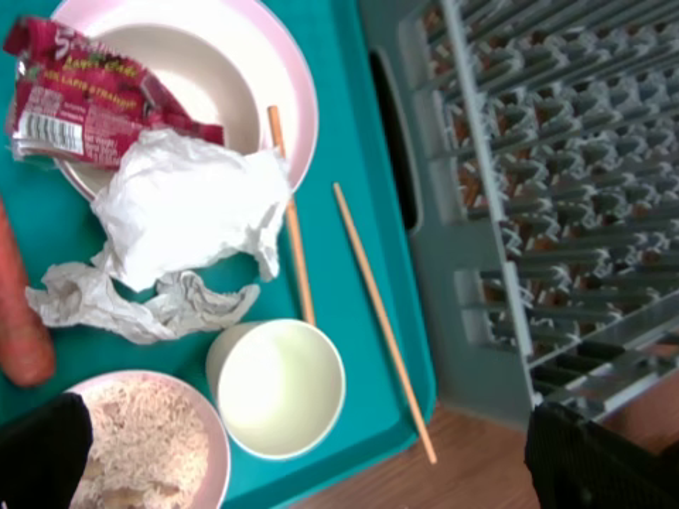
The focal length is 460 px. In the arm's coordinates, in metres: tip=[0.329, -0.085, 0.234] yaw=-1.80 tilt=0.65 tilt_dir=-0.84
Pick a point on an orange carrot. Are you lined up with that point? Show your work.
Orange carrot: at (20, 338)
Where the gripper would land if lowered vertically: (173, 328)
Error right in the picture: about -0.083 m
Error up in the picture: about -0.003 m
Picture right, in the arm's axes = (cos(yaw), sin(yaw)) = (cos(-1.80), sin(-1.80)) = (-0.227, -0.974)
Picture up, in the arm's axes = (-sin(yaw), cos(yaw)) = (0.974, -0.227)
Move = error right * picture right + error up * picture up = -0.083 * (-0.227, -0.974) + (-0.003) * (0.974, -0.227) = (0.016, 0.082) m
Target = tip + move = (0.329, -0.085) + (0.016, 0.082) = (0.345, -0.003) m
Distance to move = sqrt(0.016^2 + 0.082^2) = 0.084 m
Lined up (within 0.02 m)? 0.084 >= 0.02, so no
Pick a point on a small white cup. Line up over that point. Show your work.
Small white cup: at (275, 362)
Where the gripper would land if lowered vertically: (173, 328)
Error right in the picture: about 0.061 m
Error up in the picture: about -0.022 m
Picture right, in the arm's axes = (cos(yaw), sin(yaw)) = (cos(-1.80), sin(-1.80)) = (-0.227, -0.974)
Picture up, in the arm's axes = (-sin(yaw), cos(yaw)) = (0.974, -0.227)
Move = error right * picture right + error up * picture up = 0.061 * (-0.227, -0.974) + (-0.022) * (0.974, -0.227) = (-0.035, -0.054) m
Target = tip + move = (0.329, -0.085) + (-0.035, -0.054) = (0.294, -0.139) m
Distance to move = sqrt((-0.035)^2 + (-0.054)^2) = 0.064 m
Lined up before the move (within 0.02 m)? 0.064 >= 0.02, so no
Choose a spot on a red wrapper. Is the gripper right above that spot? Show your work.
Red wrapper: at (89, 98)
Where the gripper would land if lowered vertically: (173, 328)
Error right in the picture: about -0.052 m
Error up in the picture: about 0.133 m
Picture right, in the arm's axes = (cos(yaw), sin(yaw)) = (cos(-1.80), sin(-1.80)) = (-0.227, -0.974)
Picture up, in the arm's axes = (-sin(yaw), cos(yaw)) = (0.974, -0.227)
Move = error right * picture right + error up * picture up = -0.052 * (-0.227, -0.974) + 0.133 * (0.974, -0.227) = (0.141, 0.020) m
Target = tip + move = (0.329, -0.085) + (0.141, 0.020) = (0.470, -0.065) m
Distance to move = sqrt(0.141^2 + 0.020^2) = 0.142 m
Lined up (within 0.02 m)? 0.142 >= 0.02, so no
